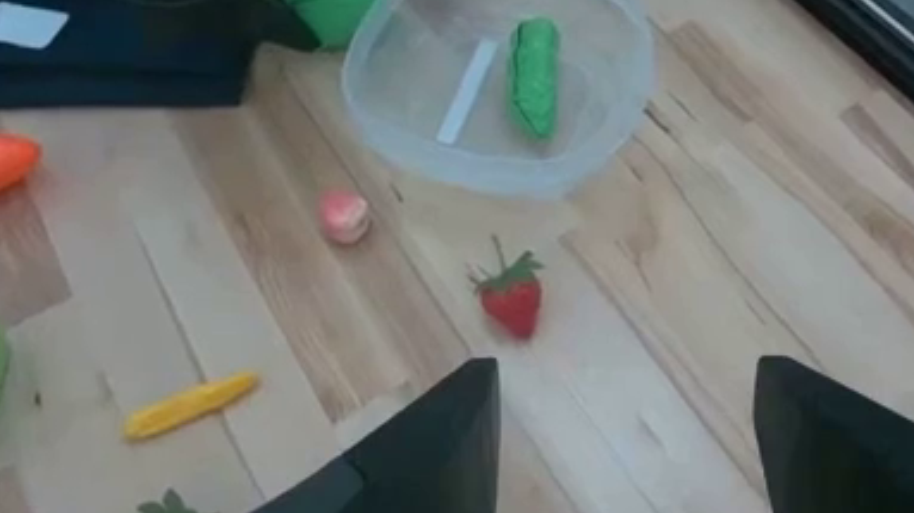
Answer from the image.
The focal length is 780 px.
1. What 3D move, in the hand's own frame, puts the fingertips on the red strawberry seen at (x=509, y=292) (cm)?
Left: 3.5 cm; down: 10.4 cm; forward: 27.2 cm
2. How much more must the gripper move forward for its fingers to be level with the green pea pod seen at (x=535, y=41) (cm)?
39.7 cm
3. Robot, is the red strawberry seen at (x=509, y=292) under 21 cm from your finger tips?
No
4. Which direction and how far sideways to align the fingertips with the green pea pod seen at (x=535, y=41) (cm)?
Left: 2.3 cm
